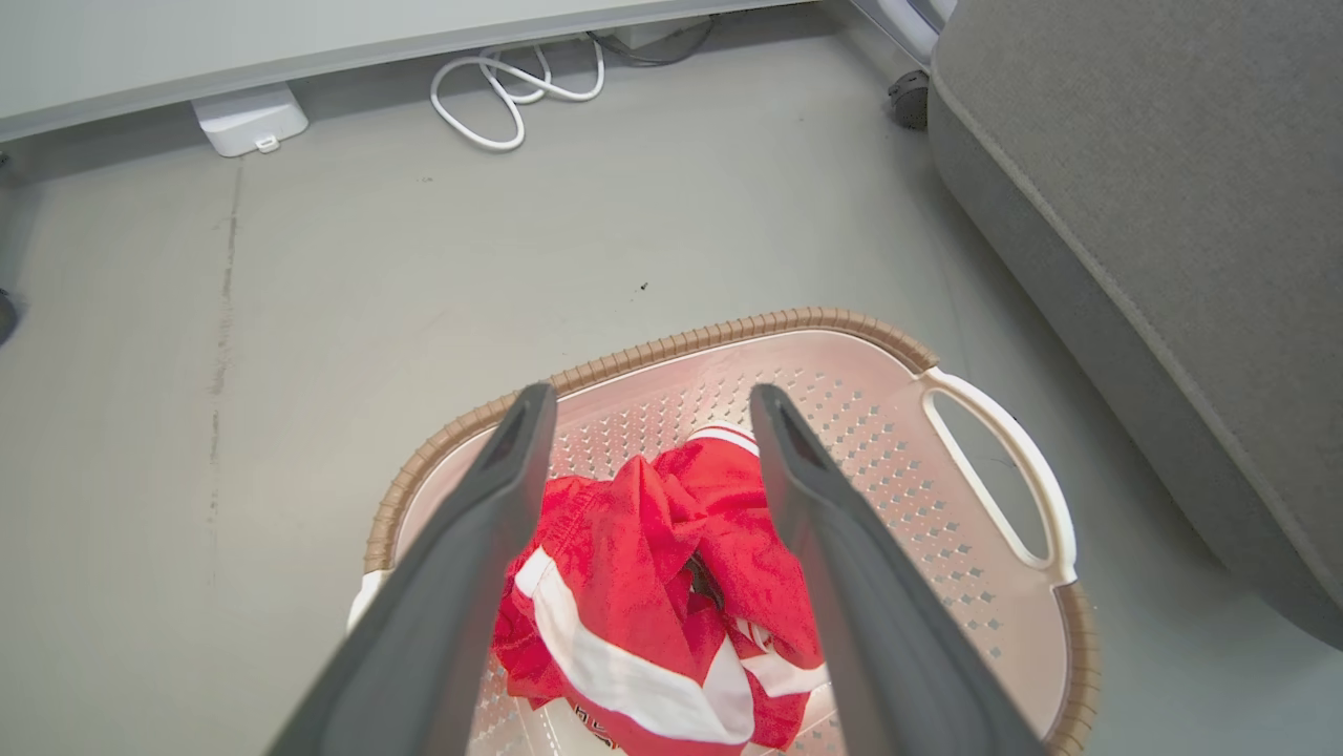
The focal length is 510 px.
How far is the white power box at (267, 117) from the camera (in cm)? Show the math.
Physical size ≈ 9.2 cm
Opposite edges: (203, 131), (303, 110)
Size in pixels = √((303 − 203)² + (131 − 110)²) = 102 px
Distance = focal length × physical size ÷ size in pixels = 510 × 9.2 ÷ 102 = 46.0 cm
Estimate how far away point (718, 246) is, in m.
0.49
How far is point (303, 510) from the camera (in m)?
0.35
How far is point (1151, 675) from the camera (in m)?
0.34
